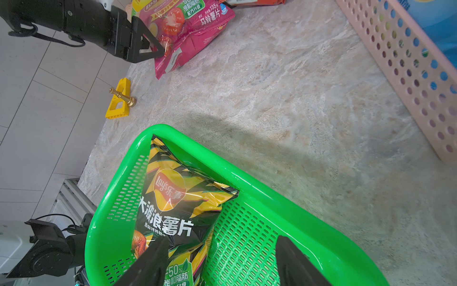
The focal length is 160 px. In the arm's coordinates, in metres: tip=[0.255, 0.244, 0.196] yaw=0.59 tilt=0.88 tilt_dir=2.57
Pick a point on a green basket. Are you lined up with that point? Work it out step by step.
Green basket: pixel (259, 217)
Where the gripper would land if lowered straight down: (273, 222)
Error right in the image ≈ -0.022 m
Error up in the image ≈ 0.007 m
Image right, in the arm's axes = (cos(yaw), sin(yaw)) = (cos(0.59), sin(0.59)) = (0.831, 0.556)
Image up, in the arm's axes = (-sin(yaw), cos(yaw)) = (-0.556, 0.831)
Move = error right * image right + error up * image up = -0.022 * (0.831, 0.556) + 0.007 * (-0.556, 0.831) = (-0.022, -0.006) m
New position = tip + move = (0.255, 0.244) + (-0.022, -0.006) = (0.233, 0.238) m
Length of the move = sqrt((-0.022)^2 + (-0.006)^2) = 0.023 m
Lined up (within 0.02 m)? 0.023 >= 0.02, so no
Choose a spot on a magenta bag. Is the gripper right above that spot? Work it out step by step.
Magenta bag: pixel (184, 23)
Where the gripper would land if lowered straight down: (273, 222)
Error right in the image ≈ -0.140 m
Error up in the image ≈ 0.379 m
Image right, in the arm's axes = (cos(yaw), sin(yaw)) = (cos(0.59), sin(0.59)) = (0.831, 0.556)
Image up, in the arm's axes = (-sin(yaw), cos(yaw)) = (-0.556, 0.831)
Move = error right * image right + error up * image up = -0.140 * (0.831, 0.556) + 0.379 * (-0.556, 0.831) = (-0.327, 0.237) m
New position = tip + move = (0.255, 0.244) + (-0.327, 0.237) = (-0.072, 0.481) m
Length of the move = sqrt((-0.327)^2 + 0.237^2) = 0.404 m
Lined up (within 0.02 m)? 0.404 >= 0.02, so no
